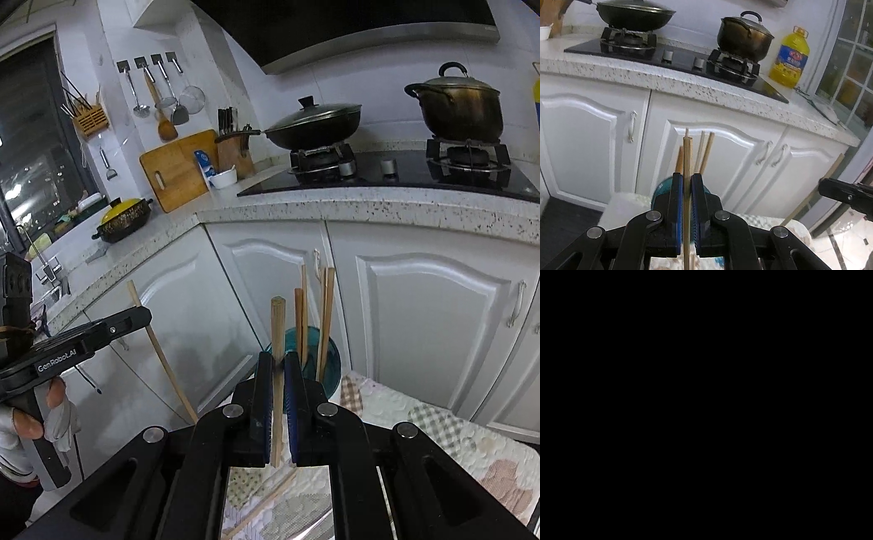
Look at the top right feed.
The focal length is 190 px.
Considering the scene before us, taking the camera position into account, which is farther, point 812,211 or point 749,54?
point 812,211

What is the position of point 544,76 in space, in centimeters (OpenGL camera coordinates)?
(-46.4, 17.4, -38.0)

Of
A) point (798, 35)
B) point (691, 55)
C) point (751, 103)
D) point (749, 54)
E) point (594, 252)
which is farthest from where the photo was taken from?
point (798, 35)

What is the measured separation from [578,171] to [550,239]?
0.398m

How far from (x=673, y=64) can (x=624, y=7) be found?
0.274 metres

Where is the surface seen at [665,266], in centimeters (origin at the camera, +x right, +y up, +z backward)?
(-7.3, -26.2, -30.3)

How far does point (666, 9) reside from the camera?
0.567 metres

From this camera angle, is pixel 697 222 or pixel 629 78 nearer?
pixel 697 222

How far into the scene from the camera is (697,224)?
7.6 cm

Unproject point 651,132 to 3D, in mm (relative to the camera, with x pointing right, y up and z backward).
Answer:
(-160, 9, -542)

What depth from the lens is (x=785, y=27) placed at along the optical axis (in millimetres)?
914

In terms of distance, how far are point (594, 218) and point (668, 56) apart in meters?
0.797

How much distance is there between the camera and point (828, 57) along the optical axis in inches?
37.23

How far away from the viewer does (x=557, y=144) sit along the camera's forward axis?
51.8 cm

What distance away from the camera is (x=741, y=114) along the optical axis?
0.544m

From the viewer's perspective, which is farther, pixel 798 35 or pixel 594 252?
pixel 798 35

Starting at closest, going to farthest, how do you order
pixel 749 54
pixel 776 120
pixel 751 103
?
pixel 751 103 < pixel 776 120 < pixel 749 54

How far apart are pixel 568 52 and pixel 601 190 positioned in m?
0.549

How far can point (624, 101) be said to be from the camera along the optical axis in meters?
0.473

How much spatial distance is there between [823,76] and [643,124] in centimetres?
109.5

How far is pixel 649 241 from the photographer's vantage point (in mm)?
66

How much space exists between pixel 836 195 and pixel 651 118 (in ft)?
1.566

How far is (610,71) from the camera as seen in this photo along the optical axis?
40.2 cm
